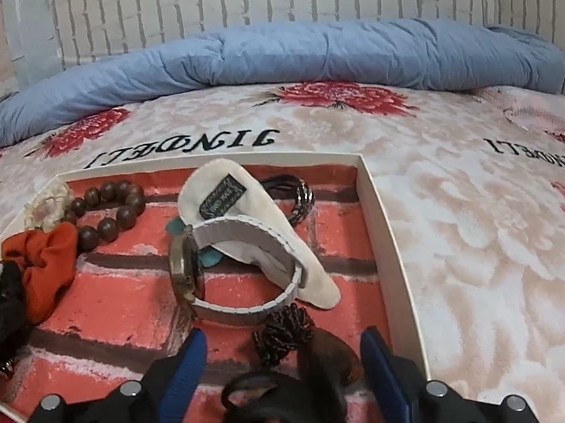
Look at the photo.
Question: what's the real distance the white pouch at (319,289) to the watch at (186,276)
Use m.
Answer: 0.07m.

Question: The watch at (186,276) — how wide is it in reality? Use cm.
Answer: 7cm.

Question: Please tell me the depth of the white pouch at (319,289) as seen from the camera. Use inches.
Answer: 6in.

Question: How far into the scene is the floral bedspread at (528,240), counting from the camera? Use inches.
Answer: 7in.

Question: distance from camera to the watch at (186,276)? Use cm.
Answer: 14cm.

